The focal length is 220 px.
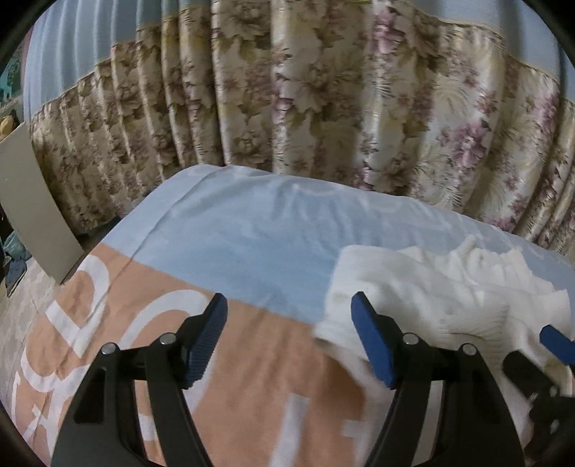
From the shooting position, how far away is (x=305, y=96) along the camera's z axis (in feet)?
1.302

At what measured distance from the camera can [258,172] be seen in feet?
1.166

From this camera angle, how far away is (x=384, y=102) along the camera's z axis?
0.373 m

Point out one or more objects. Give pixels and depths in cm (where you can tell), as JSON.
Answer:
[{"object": "bed sheet", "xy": [252, 237], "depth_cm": 25.5}, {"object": "grey board", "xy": [32, 201]}, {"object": "flowered curtain", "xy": [323, 108], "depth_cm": 46.4}]

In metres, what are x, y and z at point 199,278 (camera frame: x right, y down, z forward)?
(-0.090, 0.043, 0.211)

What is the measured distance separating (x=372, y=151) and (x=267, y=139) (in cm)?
29.5

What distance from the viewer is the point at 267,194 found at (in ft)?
1.022

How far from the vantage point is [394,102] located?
0.367 metres

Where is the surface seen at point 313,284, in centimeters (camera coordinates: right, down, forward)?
(2.5, 4.7, 21.0)

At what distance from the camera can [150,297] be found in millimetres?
189

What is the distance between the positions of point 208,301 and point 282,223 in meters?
0.131

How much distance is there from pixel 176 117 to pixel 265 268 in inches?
20.96

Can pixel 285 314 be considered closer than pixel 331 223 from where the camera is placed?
Yes

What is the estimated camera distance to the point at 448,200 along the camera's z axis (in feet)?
1.383

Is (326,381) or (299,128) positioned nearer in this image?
(326,381)

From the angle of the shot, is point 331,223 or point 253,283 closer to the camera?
point 253,283

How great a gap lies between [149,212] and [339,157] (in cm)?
48.4

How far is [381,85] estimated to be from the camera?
352mm
